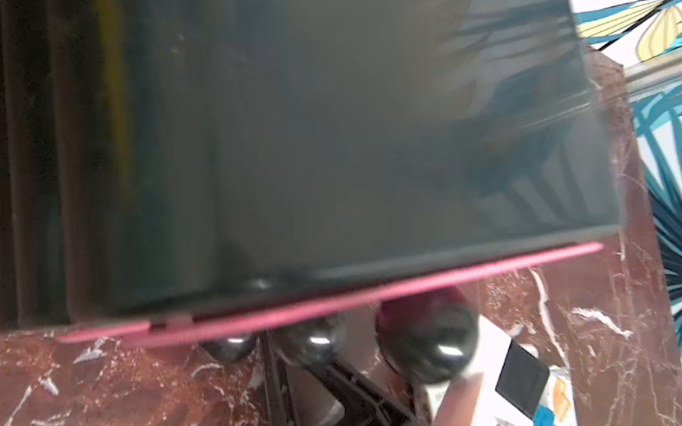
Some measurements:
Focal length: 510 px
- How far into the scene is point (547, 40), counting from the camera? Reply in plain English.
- The camera is separated from point (547, 40) by 18.1 cm.
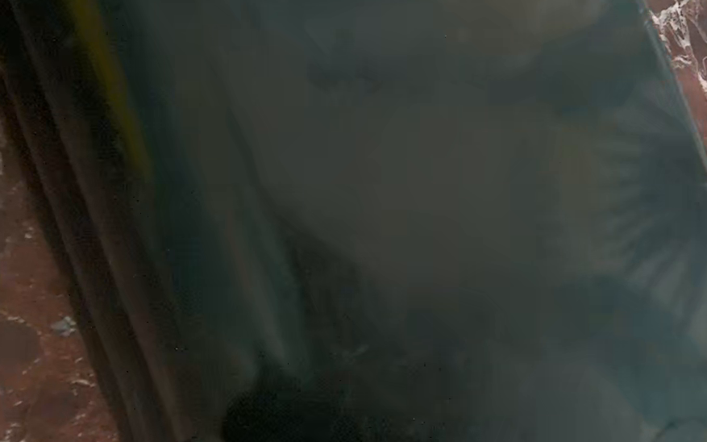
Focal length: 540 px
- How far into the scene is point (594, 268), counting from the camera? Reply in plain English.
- The camera is separated from point (594, 268) by 14.4 cm.
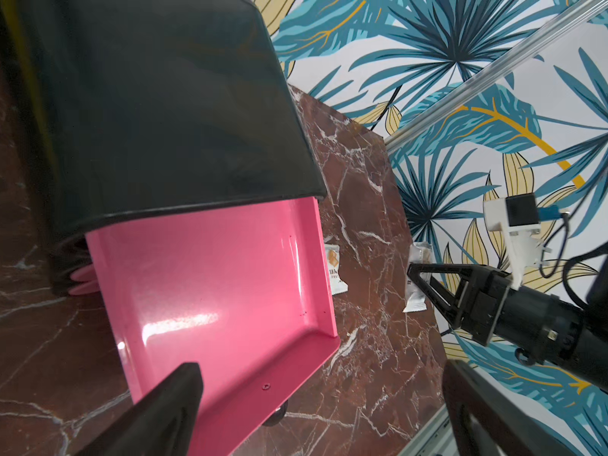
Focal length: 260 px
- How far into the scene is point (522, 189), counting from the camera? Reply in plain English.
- The camera is separated from point (522, 189) by 57.4 cm.
